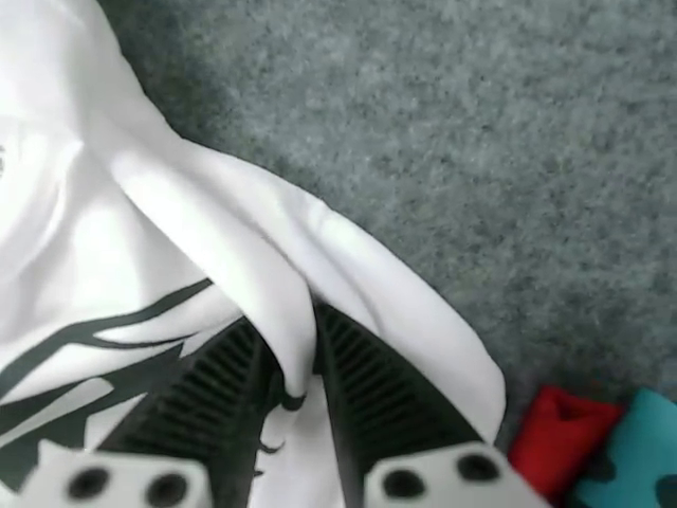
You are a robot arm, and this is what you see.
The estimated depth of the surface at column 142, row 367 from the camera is 12.0cm.
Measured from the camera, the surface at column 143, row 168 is 10.9cm away.
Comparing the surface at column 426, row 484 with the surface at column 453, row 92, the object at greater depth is the surface at column 453, row 92.
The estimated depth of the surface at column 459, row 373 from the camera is 12.2cm.
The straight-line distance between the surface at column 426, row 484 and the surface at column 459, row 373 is 5.2cm.
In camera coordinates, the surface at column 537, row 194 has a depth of 12.1cm.
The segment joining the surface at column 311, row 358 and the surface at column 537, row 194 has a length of 7.0cm.
